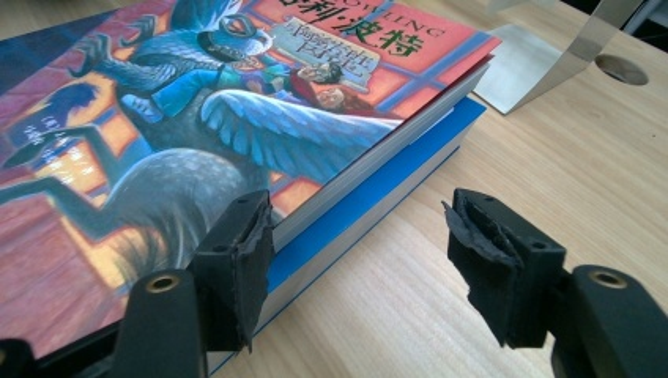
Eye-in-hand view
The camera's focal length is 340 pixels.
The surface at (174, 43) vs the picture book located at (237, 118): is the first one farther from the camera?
Yes
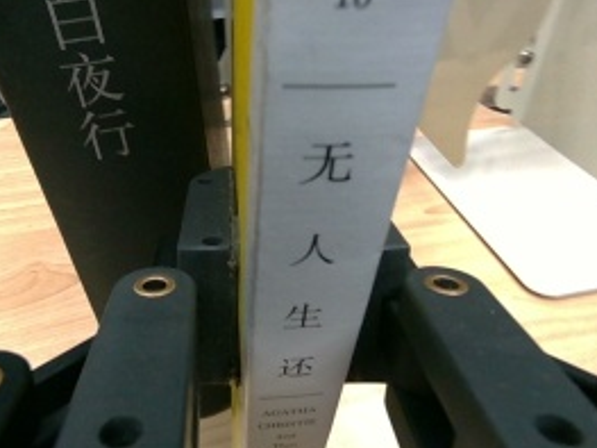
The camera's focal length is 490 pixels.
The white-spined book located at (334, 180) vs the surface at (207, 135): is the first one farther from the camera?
No
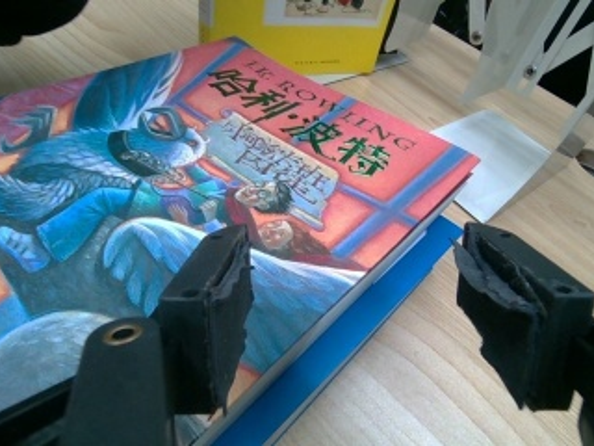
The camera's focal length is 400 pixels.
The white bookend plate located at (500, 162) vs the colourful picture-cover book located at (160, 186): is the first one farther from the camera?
Yes
